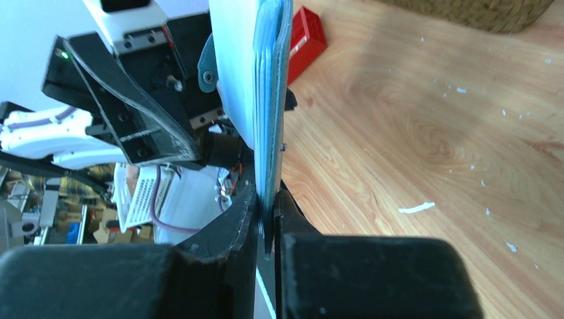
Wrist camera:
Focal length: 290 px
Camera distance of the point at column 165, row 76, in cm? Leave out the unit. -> 21
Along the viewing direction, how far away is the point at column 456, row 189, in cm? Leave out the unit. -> 23
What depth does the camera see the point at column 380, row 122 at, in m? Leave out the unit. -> 0.30
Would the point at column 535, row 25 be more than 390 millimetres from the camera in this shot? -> No.
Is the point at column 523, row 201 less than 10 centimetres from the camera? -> No.
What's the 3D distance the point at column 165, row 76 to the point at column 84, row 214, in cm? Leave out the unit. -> 460
